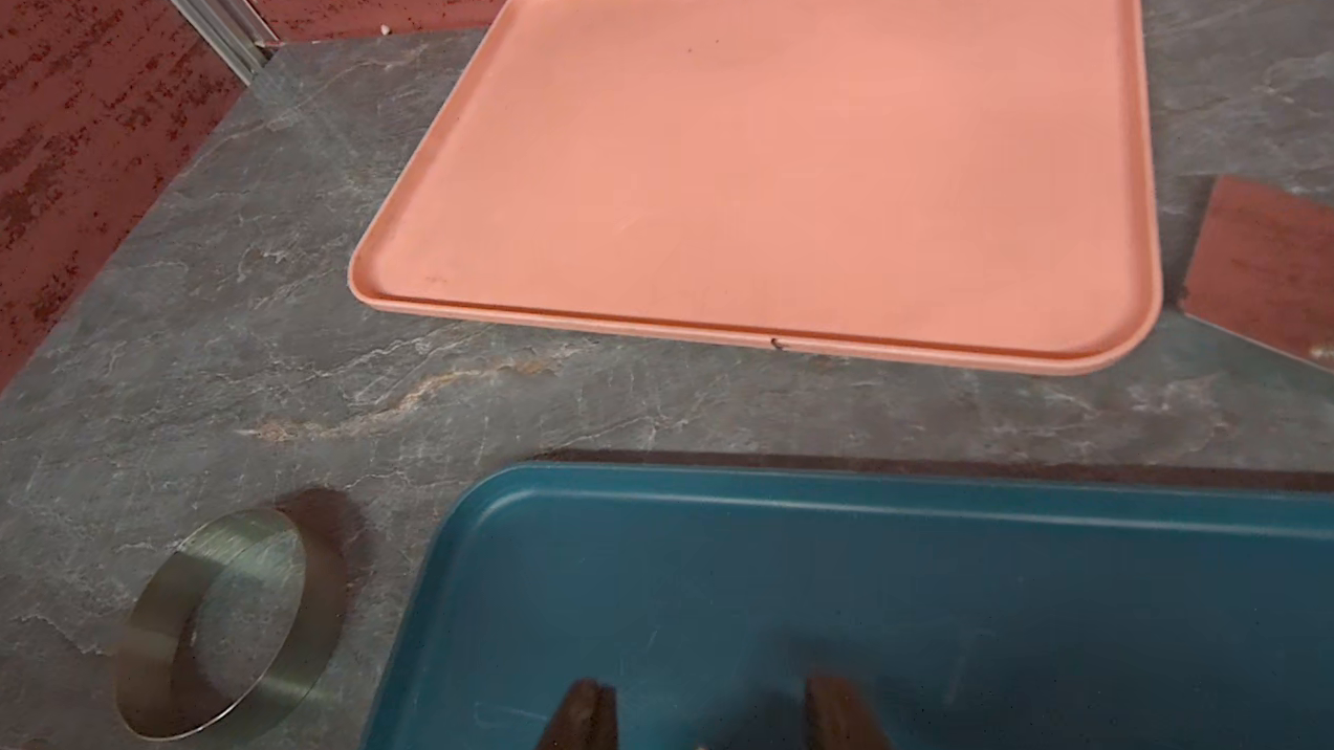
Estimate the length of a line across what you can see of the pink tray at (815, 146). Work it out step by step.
Actual span ≈ 38.5 cm
Edges: (392, 191), (1147, 135)
Span in pixels = √((1147 − 392)² + (191 − 135)²) = 757 px
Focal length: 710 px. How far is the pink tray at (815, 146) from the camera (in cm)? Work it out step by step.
Depth = focal length × actual span / span in pixels = 710 × 38.5 / 757 = 36.1 cm
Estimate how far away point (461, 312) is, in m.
0.344
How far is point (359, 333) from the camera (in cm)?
37.2
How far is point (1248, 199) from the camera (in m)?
0.256
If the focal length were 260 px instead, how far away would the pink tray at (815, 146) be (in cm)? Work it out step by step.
Depth = focal length × actual span / span in pixels = 260 × 38.5 / 757 = 13.2 cm
